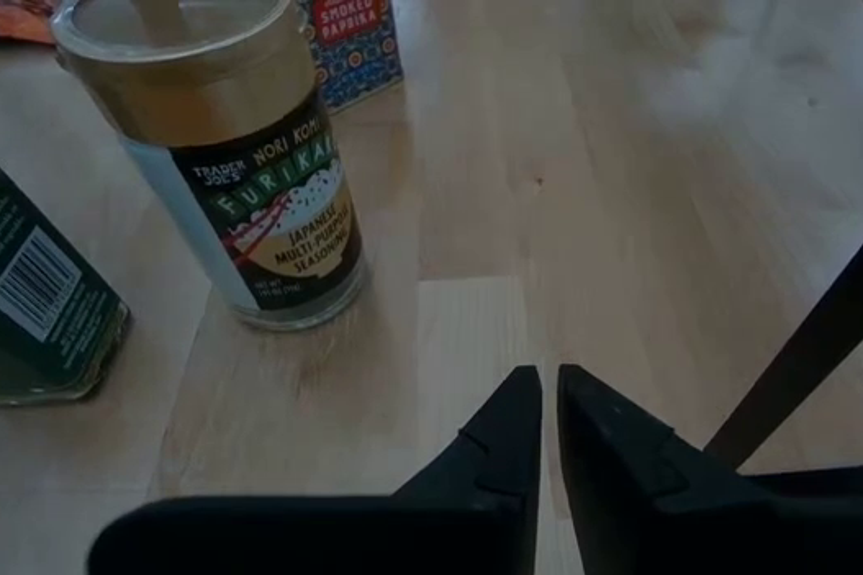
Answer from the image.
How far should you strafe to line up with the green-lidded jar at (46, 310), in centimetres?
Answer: Left: 15.6 centimetres.
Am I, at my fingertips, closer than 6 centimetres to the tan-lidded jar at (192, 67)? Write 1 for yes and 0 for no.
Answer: 0
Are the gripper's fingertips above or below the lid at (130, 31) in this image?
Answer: Below.
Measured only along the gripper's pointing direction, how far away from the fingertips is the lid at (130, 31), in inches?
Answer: Around 2.3 inches.
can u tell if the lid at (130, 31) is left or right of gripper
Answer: Left.
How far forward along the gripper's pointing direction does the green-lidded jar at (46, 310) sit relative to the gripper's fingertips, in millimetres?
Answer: Around 62 millimetres.
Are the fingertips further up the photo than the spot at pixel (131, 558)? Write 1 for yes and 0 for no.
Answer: 1.
